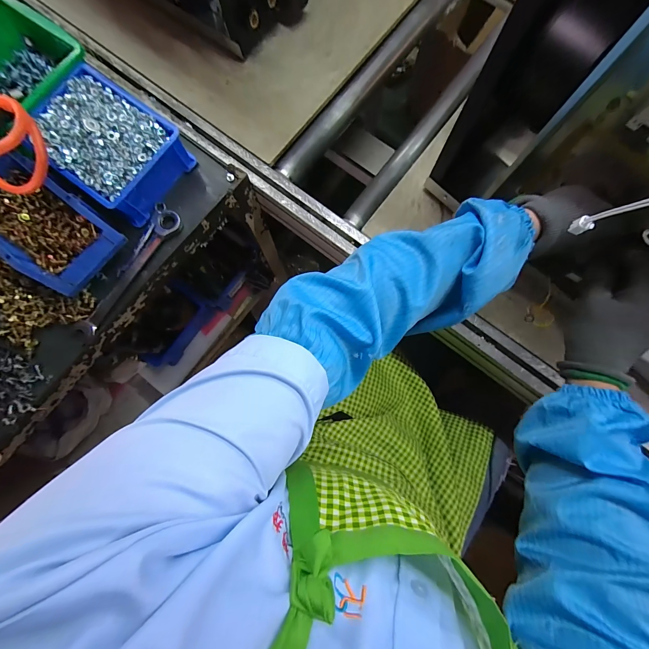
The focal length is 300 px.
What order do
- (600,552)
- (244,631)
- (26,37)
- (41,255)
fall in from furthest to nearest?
(26,37), (41,255), (600,552), (244,631)

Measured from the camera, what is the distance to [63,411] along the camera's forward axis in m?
0.627

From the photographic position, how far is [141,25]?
0.520m

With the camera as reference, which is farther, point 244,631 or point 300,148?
point 300,148

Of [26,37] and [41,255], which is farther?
[26,37]

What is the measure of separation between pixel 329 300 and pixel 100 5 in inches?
29.33

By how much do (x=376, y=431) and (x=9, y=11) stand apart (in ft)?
2.903

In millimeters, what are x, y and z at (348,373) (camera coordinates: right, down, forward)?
(22, 45, 271)

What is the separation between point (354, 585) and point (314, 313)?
0.574ft

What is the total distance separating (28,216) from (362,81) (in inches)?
21.90

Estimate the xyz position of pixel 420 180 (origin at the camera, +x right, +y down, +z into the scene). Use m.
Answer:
(0.151, -0.227, 0.465)

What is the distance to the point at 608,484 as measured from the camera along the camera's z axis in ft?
0.837

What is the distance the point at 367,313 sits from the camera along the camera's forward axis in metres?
0.244

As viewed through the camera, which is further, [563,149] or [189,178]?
[189,178]

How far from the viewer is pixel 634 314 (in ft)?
0.897

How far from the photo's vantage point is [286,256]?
113.0 cm

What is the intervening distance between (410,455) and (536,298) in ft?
1.045

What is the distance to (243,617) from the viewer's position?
12.8 centimetres

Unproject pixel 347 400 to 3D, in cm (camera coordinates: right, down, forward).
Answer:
(4.1, 13.7, 53.4)

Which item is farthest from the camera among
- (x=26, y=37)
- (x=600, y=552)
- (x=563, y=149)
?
(x=26, y=37)

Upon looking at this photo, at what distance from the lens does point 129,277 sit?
1.441ft

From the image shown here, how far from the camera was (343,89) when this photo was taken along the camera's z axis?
1.671 feet

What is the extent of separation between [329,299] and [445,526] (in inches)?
17.67
